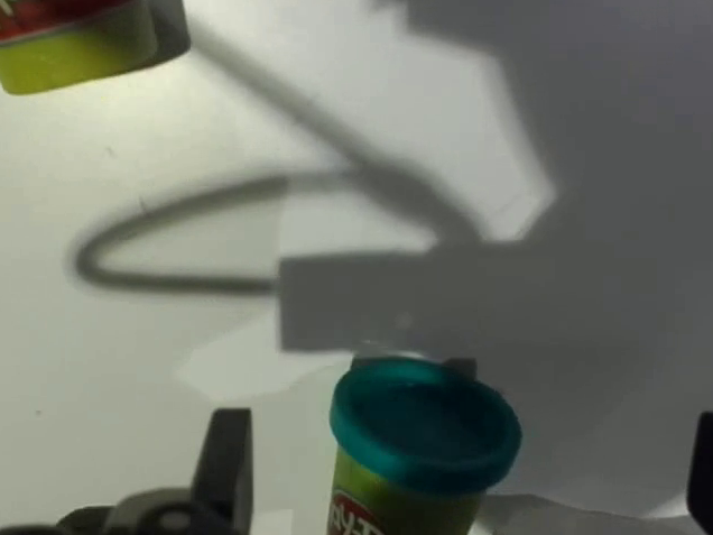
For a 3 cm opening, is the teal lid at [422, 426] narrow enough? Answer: no
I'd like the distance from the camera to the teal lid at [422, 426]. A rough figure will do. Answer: approximately 22 cm
